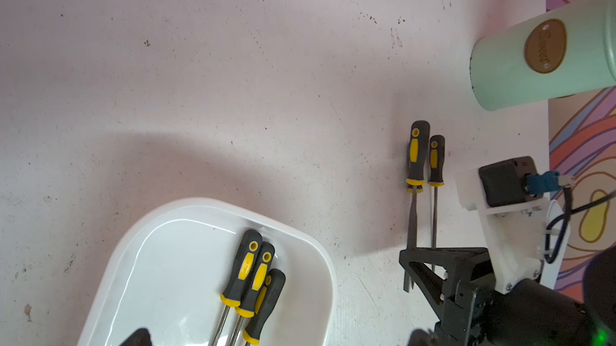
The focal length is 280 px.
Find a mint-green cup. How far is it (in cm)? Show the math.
Location: (557, 50)
Opposite edges: (558, 9), (580, 92)
Size in the image = √((580 − 558)² + (92 − 9)²) = 86 px
Real size ≈ 9.6 cm
Depth = focal length × real size ÷ size in the image = 280 × 9.6 ÷ 86 = 31.3 cm
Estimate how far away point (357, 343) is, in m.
0.32
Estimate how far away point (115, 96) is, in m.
0.21
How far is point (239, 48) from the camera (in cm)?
25.5
